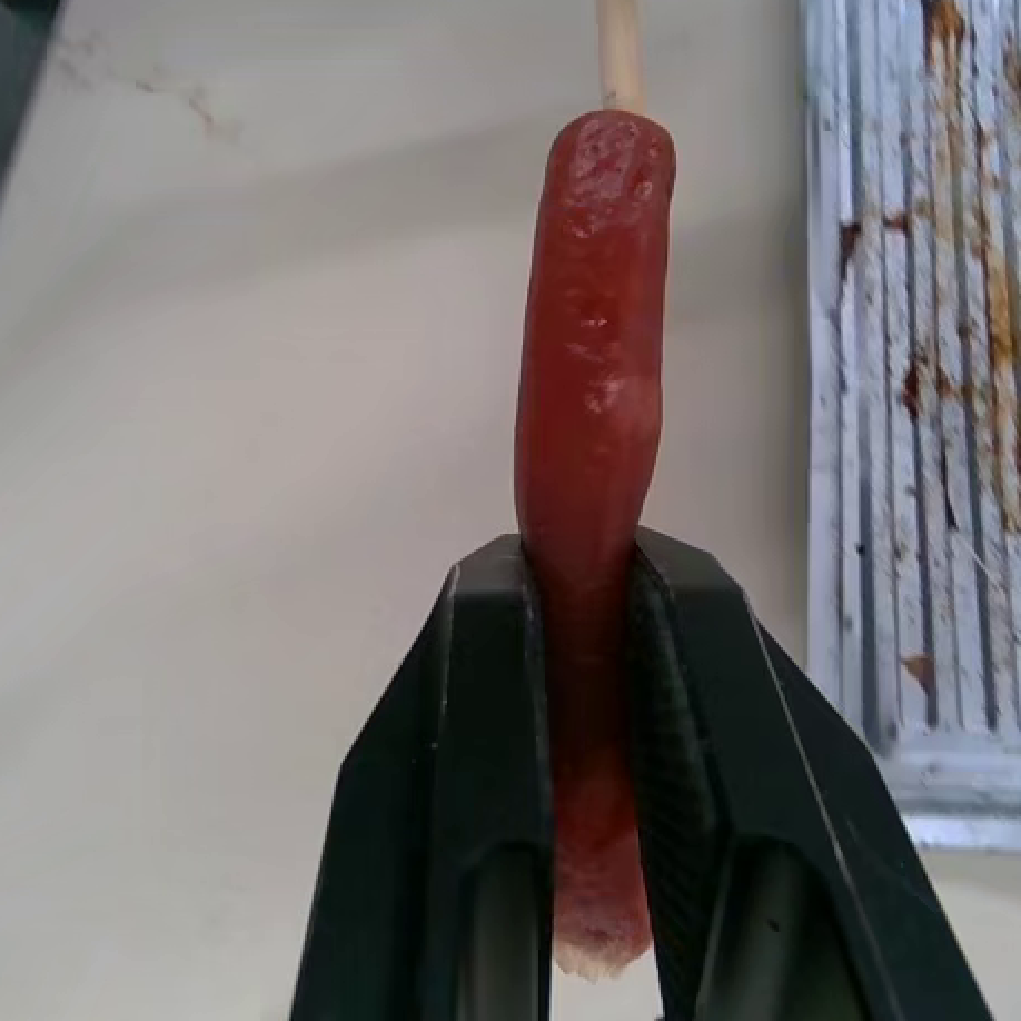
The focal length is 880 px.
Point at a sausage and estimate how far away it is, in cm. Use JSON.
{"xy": [592, 359], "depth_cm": 8.6}
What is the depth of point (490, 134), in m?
0.201
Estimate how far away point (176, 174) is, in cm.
19.4
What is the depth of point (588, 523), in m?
0.084
